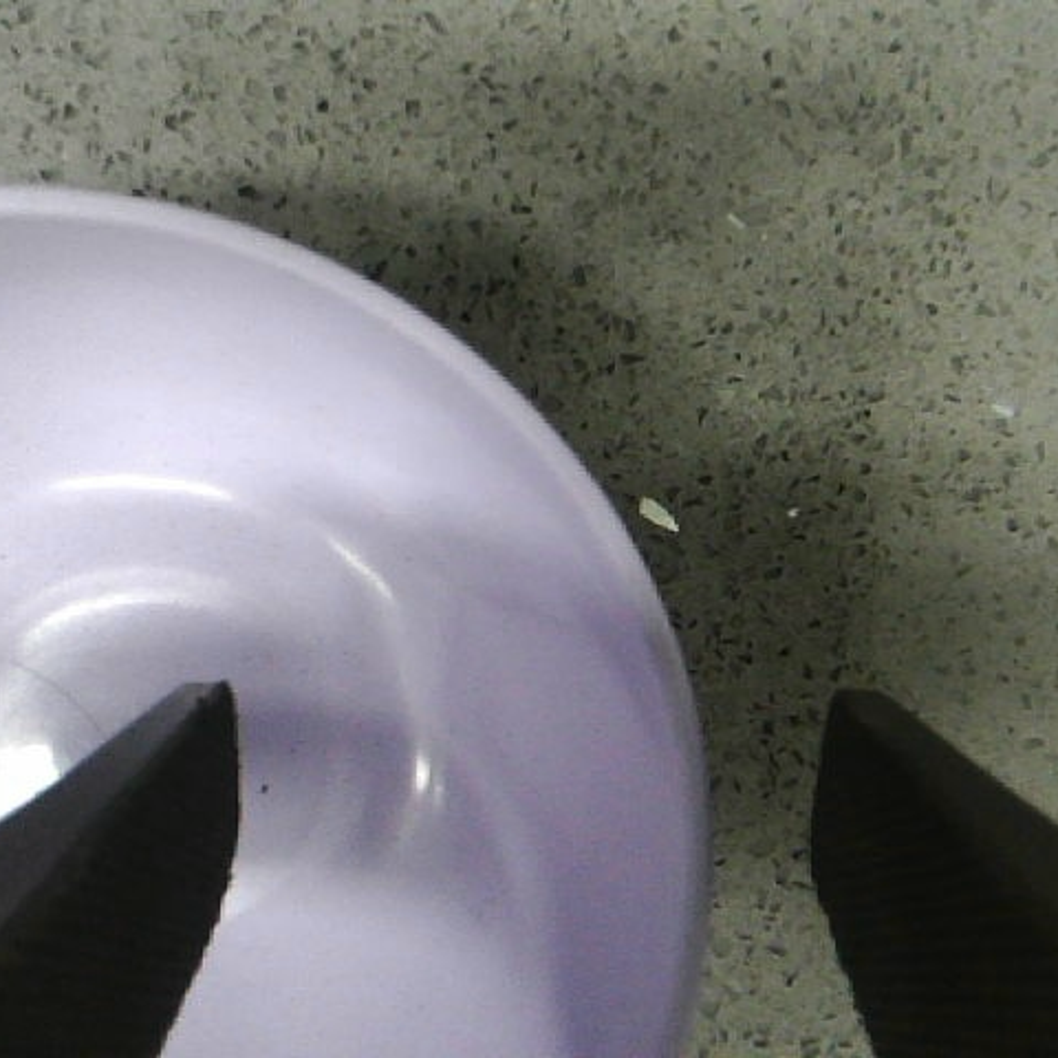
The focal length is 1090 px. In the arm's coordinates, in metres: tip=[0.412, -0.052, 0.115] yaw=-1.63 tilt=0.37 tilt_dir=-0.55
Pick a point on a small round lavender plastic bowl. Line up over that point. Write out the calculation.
Small round lavender plastic bowl: at (153, 452)
Spot straight below the gripper: (508, 725)
Gap right in the image ≈ -0.045 m
Gap up in the image ≈ 0.034 m
Image right, in the arm's axes = (cos(yaw), sin(yaw)) = (cos(-1.63), sin(-1.63)) = (-0.059, -0.998)
Image up, in the arm's axes = (-sin(yaw), cos(yaw)) = (0.998, -0.059)
Move = gap right · image right + gap up · image up = -0.045 · (-0.059, -0.998) + 0.034 · (0.998, -0.059) = (0.037, 0.043) m
Goal = tip + move = (0.412, -0.052) + (0.037, 0.043) = (0.449, -0.009) m
Distance to move = √(0.037² + 0.043²) = 0.057 m
Already lined up (within 0.02 m)? 0.057 ≥ 0.02, so no
